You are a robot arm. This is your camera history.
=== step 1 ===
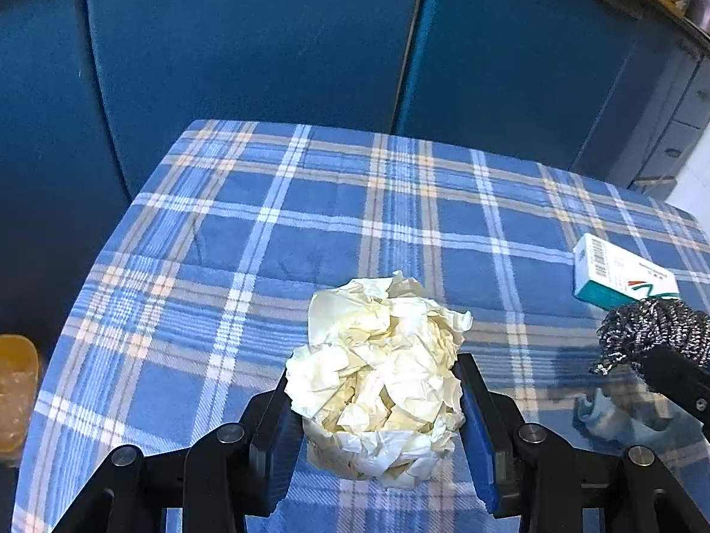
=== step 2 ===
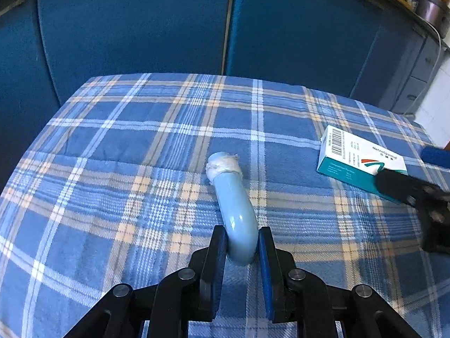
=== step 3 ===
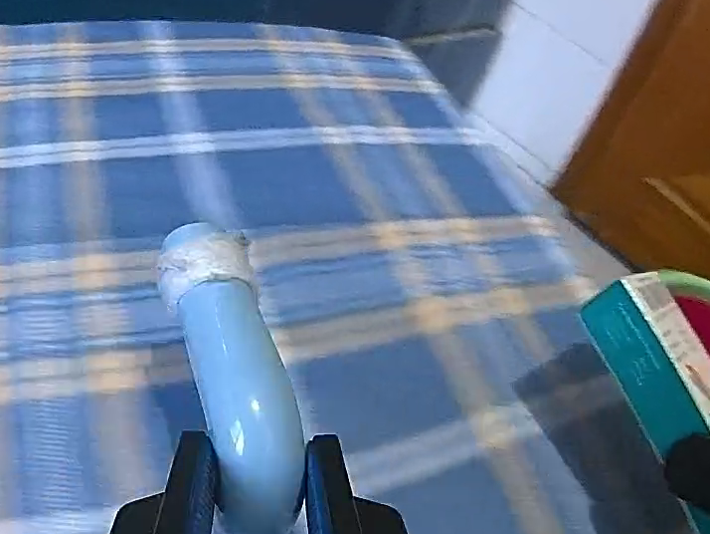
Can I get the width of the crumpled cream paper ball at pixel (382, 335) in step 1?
About 48 mm across.
